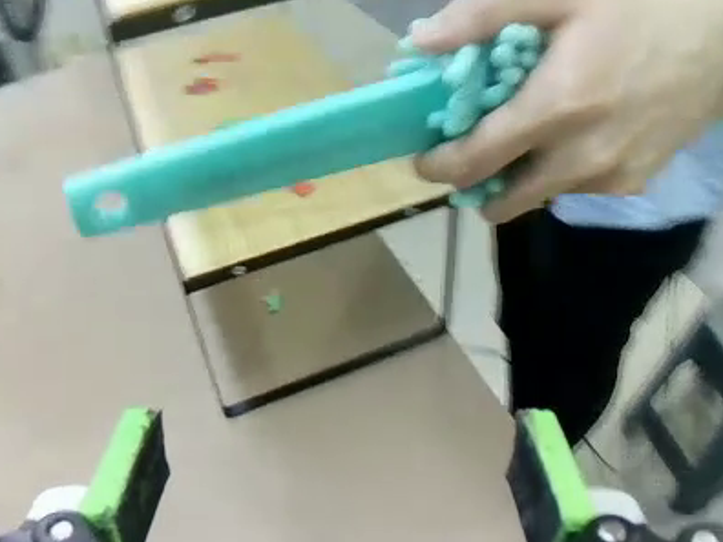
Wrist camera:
When the duster at (261, 152) and the surface at (703, 493) are compared by distance to the camera, the closer is the duster at (261, 152).
For the surface at (610, 446) versus the surface at (46, 371), closer to the camera is the surface at (46, 371).
The difference in camera distance, the surface at (470, 318) minus the surface at (99, 99), is 77.5 centimetres.
